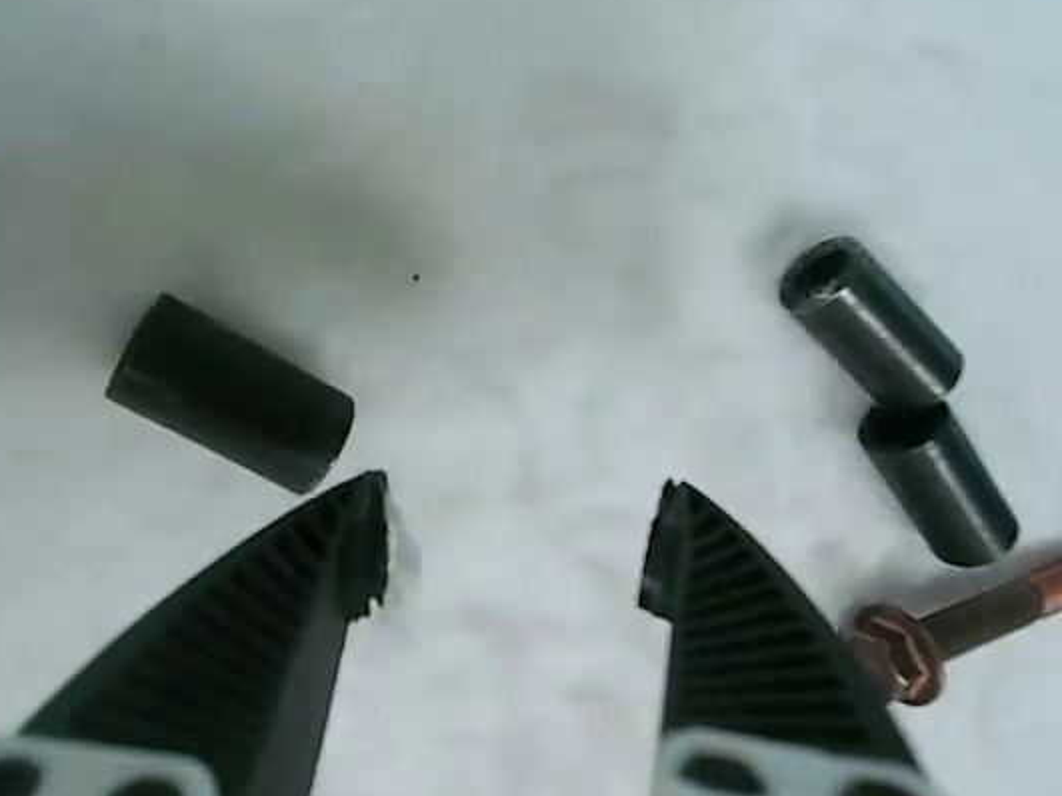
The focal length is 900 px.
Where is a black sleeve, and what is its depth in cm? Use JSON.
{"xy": [233, 395], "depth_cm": 12.7}
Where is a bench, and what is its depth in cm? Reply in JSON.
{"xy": [443, 115], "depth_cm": 14.6}
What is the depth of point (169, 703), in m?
0.086
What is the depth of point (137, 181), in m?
0.132
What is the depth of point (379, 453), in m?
0.150
